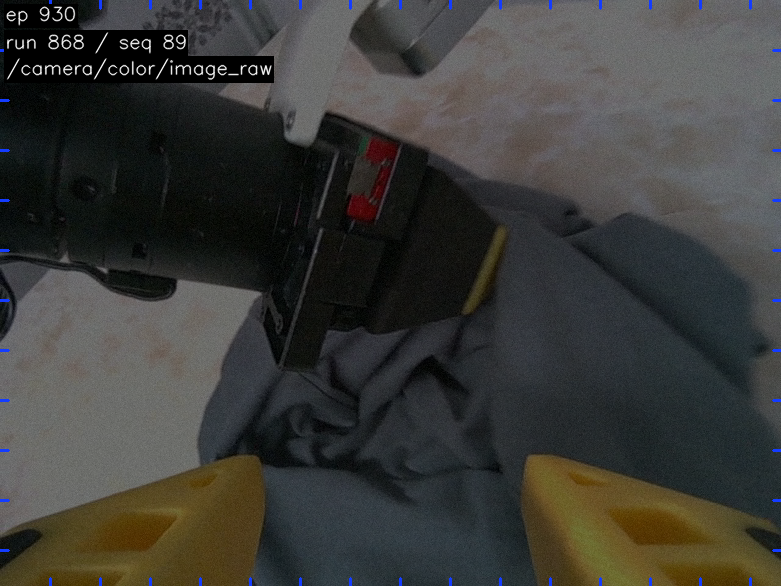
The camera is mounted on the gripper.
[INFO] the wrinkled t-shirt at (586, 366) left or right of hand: Right.
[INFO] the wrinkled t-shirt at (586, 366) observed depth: 16.6 cm.
